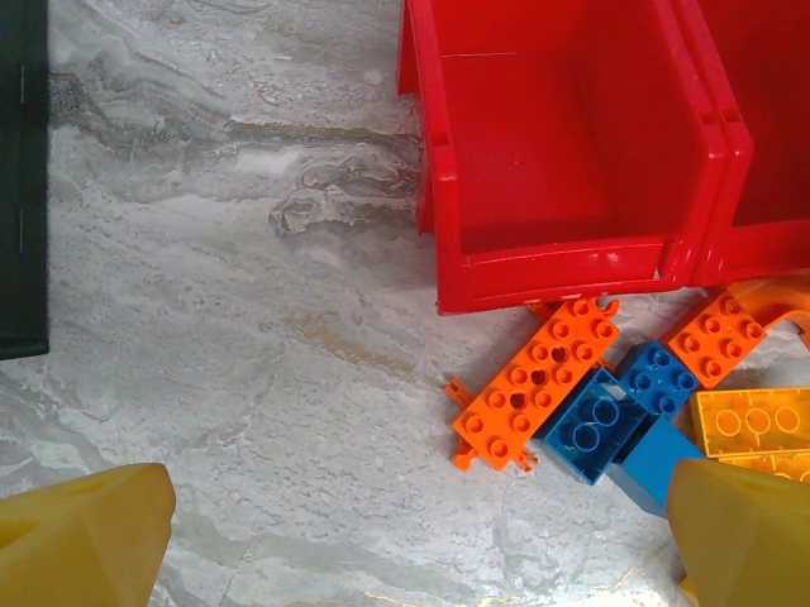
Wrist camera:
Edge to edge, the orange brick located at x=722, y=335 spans 31 millimetres.
